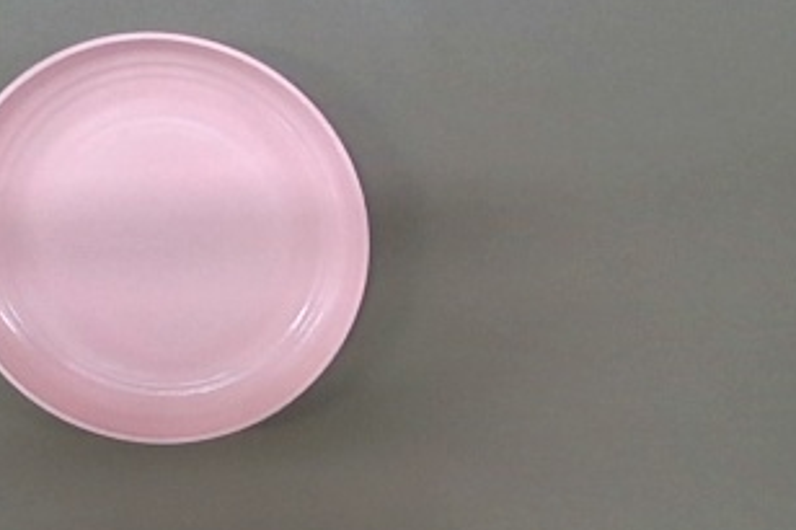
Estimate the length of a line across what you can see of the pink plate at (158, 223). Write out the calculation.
Physical size ≈ 19.4 cm
Edge pixels: (157, 34), (157, 440)
Apparent size = 440 − 34 = 406 px
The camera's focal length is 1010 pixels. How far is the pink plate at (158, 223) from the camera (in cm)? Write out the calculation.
Depth = focal length × physical size / apparent size = 1010 × 19.4 / 406 = 48.3 cm
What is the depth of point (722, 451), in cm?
53.9
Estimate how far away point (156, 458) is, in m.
0.528
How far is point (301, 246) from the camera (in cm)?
48.6
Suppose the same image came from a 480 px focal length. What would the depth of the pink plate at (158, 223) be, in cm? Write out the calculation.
Depth = focal length × physical size / apparent size = 480 × 19.4 / 406 = 22.9 cm
